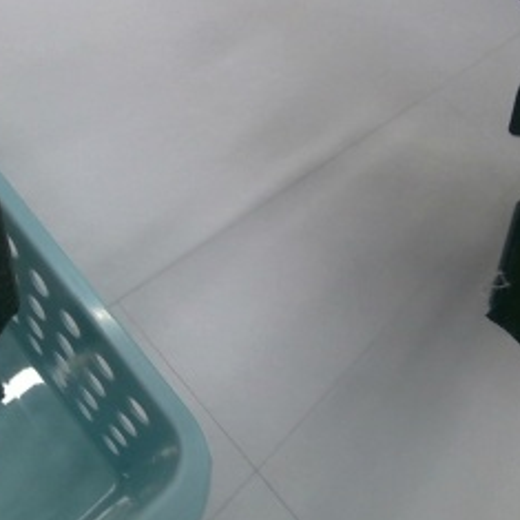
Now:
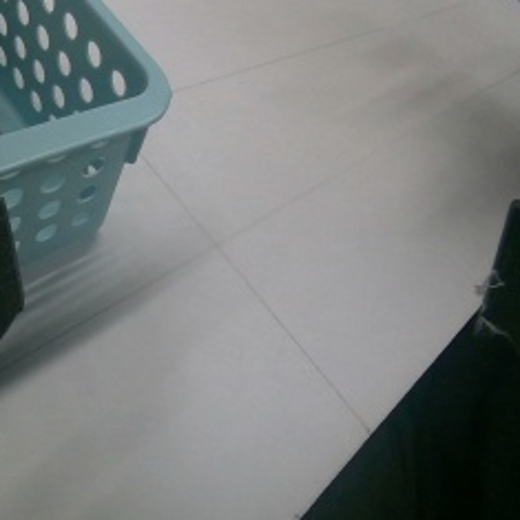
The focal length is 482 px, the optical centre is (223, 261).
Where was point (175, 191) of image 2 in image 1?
[204, 403]
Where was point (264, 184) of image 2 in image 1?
[303, 366]
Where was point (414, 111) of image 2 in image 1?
[460, 215]
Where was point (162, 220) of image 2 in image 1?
hidden
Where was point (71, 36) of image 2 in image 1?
[73, 332]
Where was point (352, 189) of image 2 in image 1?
[402, 346]
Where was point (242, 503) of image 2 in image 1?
out of view
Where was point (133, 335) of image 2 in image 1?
out of view
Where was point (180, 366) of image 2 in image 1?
out of view
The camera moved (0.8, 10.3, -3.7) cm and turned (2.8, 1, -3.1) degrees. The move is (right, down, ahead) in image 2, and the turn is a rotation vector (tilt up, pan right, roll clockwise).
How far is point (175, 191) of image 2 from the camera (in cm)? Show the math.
In image 1: (204, 403)
Lens distortion: small
Without the rotation = (204, 403) rotated by (-2.8, -1, 3.1) degrees = (187, 428)
Parallax in y = 428 − 191 = 237 px
Pixels from centre = 428 − 261 = 167 px
Depth = (focal length × move down − pixels from centre × move ahead) ÷ parallax = (482 × 10.3 − 167 × (-3.7)) ÷ 237 = (4964.6 − (-617.9)) ÷ 237 = 5582.5 ÷ 237 = 23.6 cm
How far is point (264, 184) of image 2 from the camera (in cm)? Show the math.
In image 1: (303, 366)
Lens distortion: small
Without the rotation = (303, 366) rotated by (-2.8, -1, 3.1) degrees = (289, 395)
Parallax in y = 395 − 184 = 211 px
Pixels from centre = 395 − 261 = 134 px
Depth = (focal length × move down − pixels from centre × move ahead) ÷ parallax = (482 × 10.3 − 134 × (-3.7)) ÷ 211 = (4964.6 − (-495.8)) ÷ 211 = 5460.4 ÷ 211 = 25.9 cm
